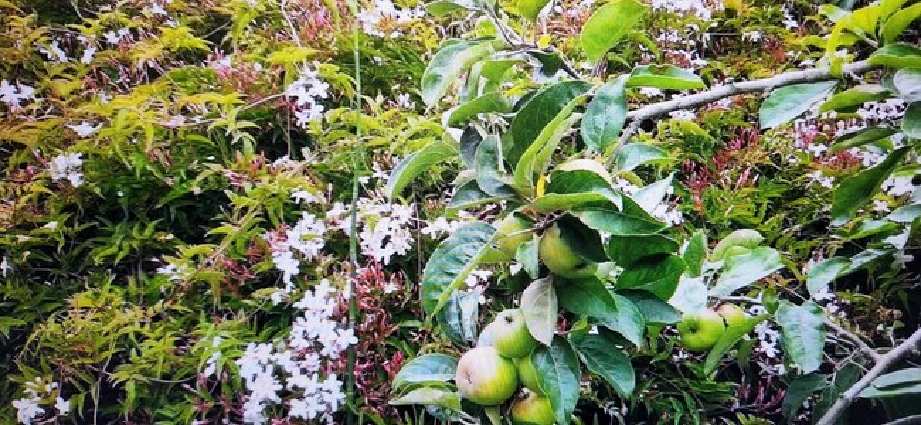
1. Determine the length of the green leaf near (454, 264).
9.8 centimetres
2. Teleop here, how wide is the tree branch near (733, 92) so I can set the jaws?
1.2 centimetres
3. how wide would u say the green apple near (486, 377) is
5.8 centimetres
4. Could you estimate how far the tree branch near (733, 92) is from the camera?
89.9 centimetres
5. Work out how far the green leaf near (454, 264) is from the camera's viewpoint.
81.0 centimetres
